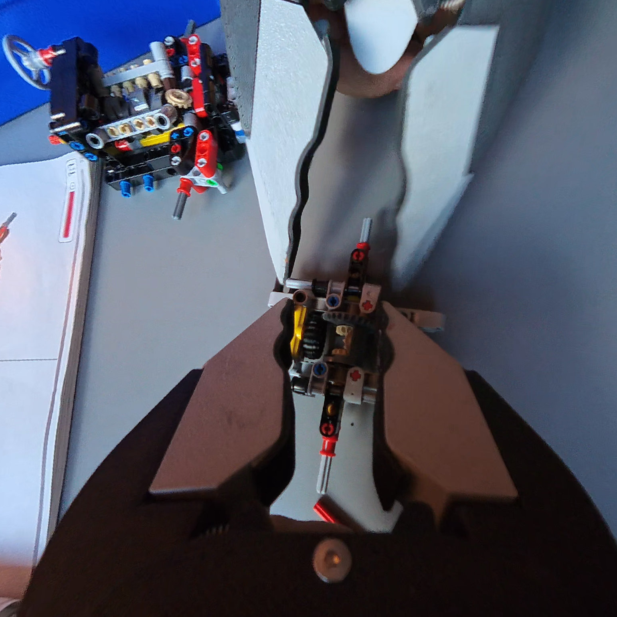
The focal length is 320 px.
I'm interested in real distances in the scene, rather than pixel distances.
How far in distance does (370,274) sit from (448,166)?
6.8 cm

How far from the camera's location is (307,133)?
12.5cm

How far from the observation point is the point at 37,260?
0.22 m

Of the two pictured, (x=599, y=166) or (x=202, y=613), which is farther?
(x=599, y=166)

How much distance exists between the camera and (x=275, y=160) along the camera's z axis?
132 mm

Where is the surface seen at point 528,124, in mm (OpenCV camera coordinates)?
(123, -101, 178)

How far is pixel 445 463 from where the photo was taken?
0.208 ft

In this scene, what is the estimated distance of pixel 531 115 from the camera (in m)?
0.18

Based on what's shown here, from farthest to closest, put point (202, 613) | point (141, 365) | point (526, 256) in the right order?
1. point (141, 365)
2. point (526, 256)
3. point (202, 613)

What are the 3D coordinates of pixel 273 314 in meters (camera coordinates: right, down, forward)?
(-0.012, 0.003, 0.121)

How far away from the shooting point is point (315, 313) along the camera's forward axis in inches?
6.24

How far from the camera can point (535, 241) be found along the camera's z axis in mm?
161

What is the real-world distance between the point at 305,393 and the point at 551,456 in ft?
0.31

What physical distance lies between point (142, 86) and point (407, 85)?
6.34 inches

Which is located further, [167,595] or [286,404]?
[286,404]

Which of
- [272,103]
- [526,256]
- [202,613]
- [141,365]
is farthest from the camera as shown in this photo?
[141,365]

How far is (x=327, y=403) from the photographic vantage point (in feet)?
0.45

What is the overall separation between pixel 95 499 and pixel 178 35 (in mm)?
292

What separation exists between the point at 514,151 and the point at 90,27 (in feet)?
0.87

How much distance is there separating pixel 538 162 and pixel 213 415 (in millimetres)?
204

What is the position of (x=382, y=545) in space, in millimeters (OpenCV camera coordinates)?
(12, 38, 47)

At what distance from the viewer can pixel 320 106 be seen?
120mm
